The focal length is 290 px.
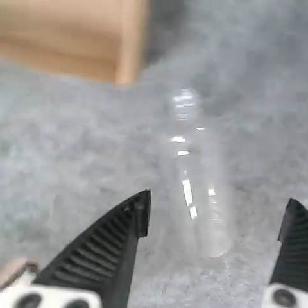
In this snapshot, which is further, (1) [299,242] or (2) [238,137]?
(2) [238,137]

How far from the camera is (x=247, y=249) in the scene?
23.9cm

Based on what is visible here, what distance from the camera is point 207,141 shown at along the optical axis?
20.3 centimetres

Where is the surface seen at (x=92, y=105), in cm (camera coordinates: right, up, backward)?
(-4.2, 3.3, -20.2)

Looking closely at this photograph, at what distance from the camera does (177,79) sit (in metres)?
0.188

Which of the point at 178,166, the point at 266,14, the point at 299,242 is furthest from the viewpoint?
the point at 178,166

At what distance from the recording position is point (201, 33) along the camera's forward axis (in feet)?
0.574

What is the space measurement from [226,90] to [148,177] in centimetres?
8.6

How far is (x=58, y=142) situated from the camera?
216mm

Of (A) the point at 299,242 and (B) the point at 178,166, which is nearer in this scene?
(A) the point at 299,242

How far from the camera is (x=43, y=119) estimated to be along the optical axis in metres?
0.210

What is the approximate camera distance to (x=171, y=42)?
179 mm

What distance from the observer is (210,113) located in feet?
0.638

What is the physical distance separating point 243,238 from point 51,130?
17.2cm

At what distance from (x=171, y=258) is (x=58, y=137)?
0.138m

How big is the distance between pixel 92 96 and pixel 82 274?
5.35 inches

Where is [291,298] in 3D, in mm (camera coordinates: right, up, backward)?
(34, -36, -70)
